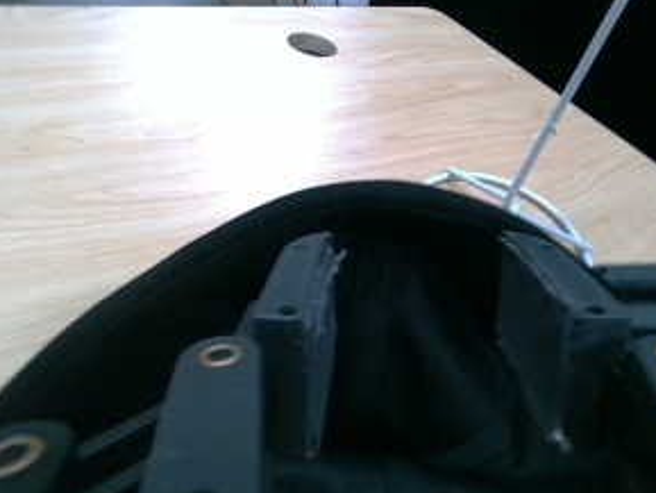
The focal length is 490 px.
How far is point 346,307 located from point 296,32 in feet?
1.361

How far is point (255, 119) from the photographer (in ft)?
1.211

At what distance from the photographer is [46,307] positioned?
23.0cm

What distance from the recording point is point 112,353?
0.127 meters

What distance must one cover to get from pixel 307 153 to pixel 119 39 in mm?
191

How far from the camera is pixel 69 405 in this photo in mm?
126

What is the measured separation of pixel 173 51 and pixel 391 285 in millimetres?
349

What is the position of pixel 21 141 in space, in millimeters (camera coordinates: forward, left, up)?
(301, 178, 61)

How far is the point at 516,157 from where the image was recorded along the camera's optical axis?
0.414m

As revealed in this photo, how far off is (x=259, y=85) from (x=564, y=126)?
30.4 centimetres

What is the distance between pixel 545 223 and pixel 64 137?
0.329m

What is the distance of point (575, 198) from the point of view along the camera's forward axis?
39.0 cm

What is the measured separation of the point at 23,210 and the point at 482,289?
0.239 m

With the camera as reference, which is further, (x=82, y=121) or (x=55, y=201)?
(x=82, y=121)

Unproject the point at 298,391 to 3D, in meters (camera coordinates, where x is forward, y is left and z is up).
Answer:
(0.081, 0.005, -0.024)

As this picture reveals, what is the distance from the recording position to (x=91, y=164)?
0.985ft

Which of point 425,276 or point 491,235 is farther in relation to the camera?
point 425,276

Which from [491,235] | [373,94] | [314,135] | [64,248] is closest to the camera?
[491,235]

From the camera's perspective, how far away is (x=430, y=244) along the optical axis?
0.464ft

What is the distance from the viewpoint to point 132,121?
0.337m

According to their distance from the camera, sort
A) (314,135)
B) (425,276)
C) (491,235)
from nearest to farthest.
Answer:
(491,235)
(425,276)
(314,135)

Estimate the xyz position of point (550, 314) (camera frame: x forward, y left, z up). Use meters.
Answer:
(0.082, -0.038, -0.012)
